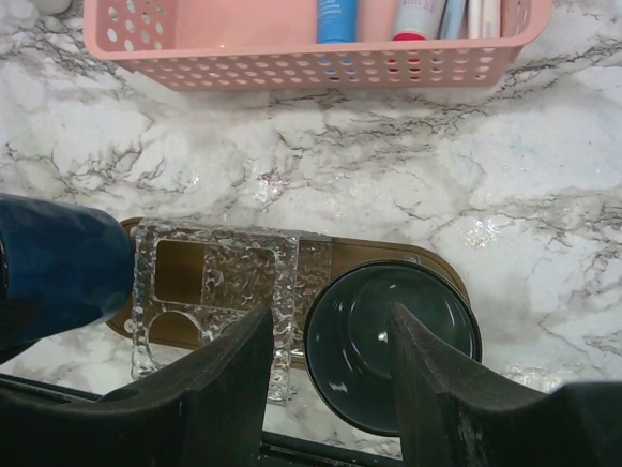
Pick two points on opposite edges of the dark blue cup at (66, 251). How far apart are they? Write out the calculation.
Actual span ≈ 7.7 cm
Edges: (66, 205), (66, 330)
Span in pixels = 330 − 205 = 125 px
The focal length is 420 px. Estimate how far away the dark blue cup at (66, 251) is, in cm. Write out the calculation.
Depth = focal length × actual span ÷ span in pixels = 420 × 7.7 ÷ 125 = 25.9 cm
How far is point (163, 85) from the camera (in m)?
0.34
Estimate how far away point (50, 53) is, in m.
0.39
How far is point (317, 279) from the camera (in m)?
0.31
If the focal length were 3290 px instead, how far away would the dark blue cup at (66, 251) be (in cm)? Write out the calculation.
Depth = focal length × actual span ÷ span in pixels = 3290 × 7.7 ÷ 125 = 202.7 cm
